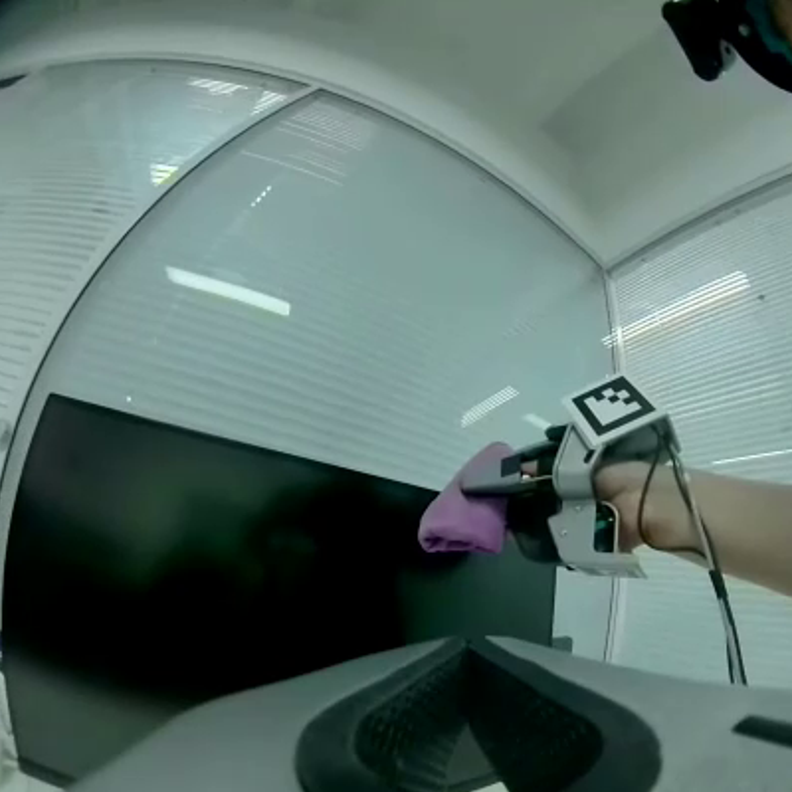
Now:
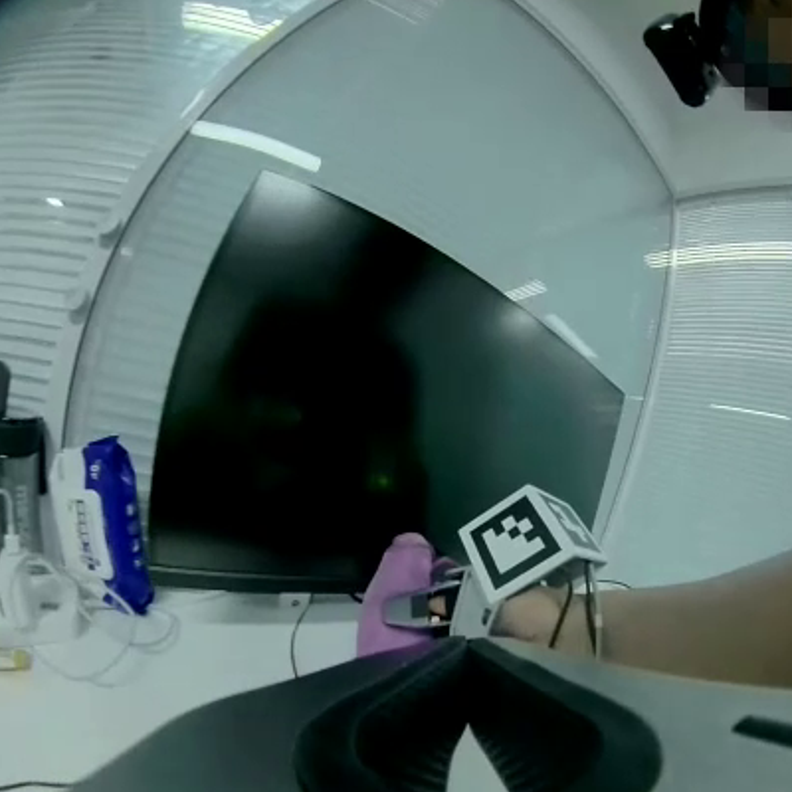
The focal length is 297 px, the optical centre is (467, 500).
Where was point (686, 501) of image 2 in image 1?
[696, 606]
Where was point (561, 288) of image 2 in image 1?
[473, 402]
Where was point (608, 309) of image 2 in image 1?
[546, 408]
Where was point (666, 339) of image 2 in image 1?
hidden
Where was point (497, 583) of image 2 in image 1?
moved
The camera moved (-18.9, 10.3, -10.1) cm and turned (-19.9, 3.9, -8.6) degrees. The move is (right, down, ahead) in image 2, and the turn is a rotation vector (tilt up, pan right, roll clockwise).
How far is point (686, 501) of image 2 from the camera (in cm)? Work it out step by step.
Match in image 1: (696, 606)
Lens distortion: too large to triangulate
Depth by eye ≈ 80.3 cm
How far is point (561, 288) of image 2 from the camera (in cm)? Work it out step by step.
Match in image 1: (473, 402)
Lens distortion: too large to triangulate
Depth by eye ≈ 56.7 cm
